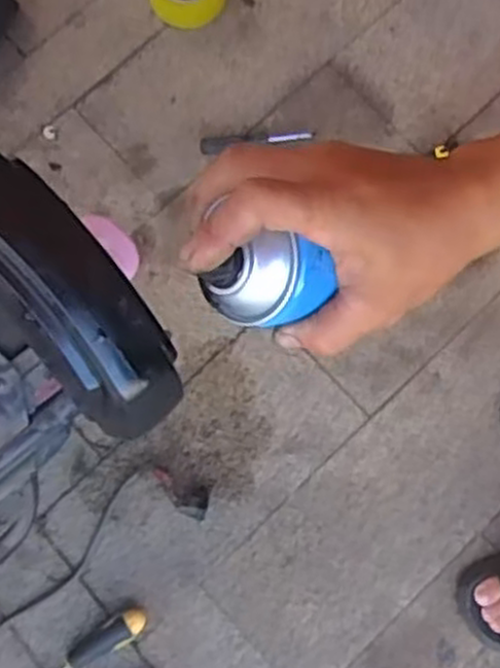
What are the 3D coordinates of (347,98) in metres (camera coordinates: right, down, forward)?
(0.134, -0.326, 1.116)

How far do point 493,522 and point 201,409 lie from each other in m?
0.396

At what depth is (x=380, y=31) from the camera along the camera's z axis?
1.108 meters

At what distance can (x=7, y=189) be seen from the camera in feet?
1.287

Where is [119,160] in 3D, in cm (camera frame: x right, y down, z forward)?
(-17.4, -23.4, 109.3)

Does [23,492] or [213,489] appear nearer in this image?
[23,492]

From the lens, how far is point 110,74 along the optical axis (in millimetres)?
1111

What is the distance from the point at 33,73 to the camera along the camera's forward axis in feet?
3.649

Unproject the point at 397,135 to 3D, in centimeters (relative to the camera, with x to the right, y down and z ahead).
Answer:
(20.3, -27.3, 110.9)

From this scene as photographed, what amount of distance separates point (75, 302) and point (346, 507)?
730 mm

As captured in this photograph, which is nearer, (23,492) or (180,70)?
(23,492)

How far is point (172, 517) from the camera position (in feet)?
3.434

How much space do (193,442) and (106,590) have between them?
211 millimetres

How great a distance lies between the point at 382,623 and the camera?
1.032m

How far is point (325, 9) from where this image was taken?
3.645ft

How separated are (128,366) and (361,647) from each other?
0.751 metres

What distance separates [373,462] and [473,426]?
13.8 cm

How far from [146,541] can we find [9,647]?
20.9cm

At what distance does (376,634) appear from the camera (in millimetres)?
1031

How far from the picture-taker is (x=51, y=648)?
103.8 centimetres
